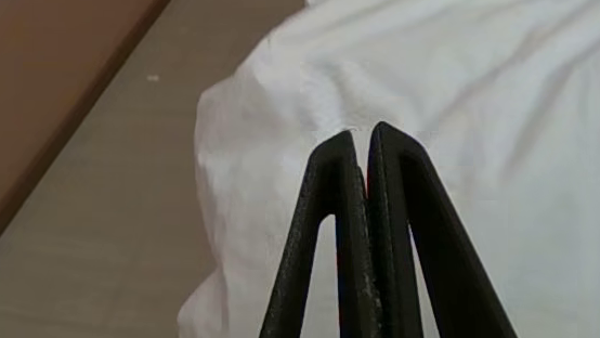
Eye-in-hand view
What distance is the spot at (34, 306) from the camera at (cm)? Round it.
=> About 113 cm.
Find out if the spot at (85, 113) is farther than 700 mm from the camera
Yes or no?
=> Yes.
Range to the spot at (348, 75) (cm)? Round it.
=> About 51 cm.
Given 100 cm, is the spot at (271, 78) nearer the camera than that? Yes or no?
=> Yes.
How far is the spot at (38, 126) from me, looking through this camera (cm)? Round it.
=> About 139 cm.
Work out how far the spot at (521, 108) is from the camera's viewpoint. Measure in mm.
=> About 445 mm.
